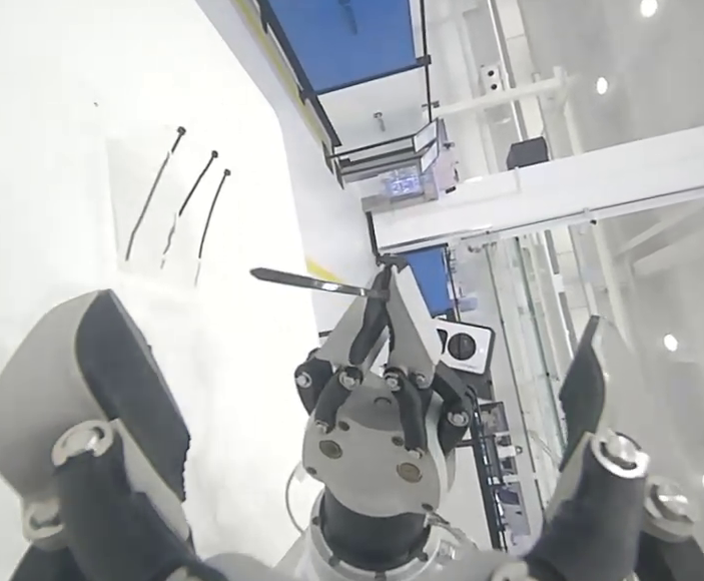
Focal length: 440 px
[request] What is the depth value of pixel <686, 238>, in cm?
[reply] 336.8 centimetres
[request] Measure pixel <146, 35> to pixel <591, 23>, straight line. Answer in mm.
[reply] 4526 millimetres
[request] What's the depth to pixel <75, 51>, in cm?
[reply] 27.4 centimetres
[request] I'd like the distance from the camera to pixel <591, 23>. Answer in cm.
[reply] 370.6 centimetres
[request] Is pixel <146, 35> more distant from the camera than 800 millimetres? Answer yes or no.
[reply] No
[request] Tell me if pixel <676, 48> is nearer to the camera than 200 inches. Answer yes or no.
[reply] Yes
